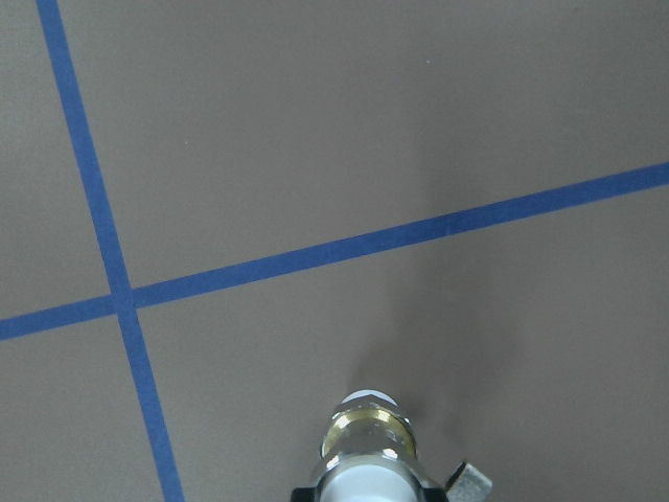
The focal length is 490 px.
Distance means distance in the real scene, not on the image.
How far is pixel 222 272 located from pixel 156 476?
109 mm

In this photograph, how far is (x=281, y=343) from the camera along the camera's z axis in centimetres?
23.6

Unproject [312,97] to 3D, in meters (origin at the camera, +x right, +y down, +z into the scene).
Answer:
(-0.011, -0.073, 0.227)

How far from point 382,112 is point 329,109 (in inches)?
0.96

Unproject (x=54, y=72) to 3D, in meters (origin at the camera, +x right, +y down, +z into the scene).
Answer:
(-0.134, -0.086, 0.231)

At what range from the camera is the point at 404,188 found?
0.229m

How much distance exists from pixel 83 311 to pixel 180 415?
70 mm

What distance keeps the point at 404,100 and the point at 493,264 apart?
88 mm

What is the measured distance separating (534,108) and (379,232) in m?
0.091

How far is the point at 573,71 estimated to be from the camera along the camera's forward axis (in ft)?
0.730

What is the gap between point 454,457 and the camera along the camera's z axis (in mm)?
237

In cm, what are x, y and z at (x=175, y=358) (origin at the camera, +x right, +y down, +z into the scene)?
(-7.8, 5.2, 23.9)

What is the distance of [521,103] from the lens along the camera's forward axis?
0.224 metres

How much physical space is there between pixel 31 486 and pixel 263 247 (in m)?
0.172

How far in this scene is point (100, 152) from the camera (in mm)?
233

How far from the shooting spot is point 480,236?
0.753ft

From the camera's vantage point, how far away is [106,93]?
231 millimetres

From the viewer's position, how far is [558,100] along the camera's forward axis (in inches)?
8.81
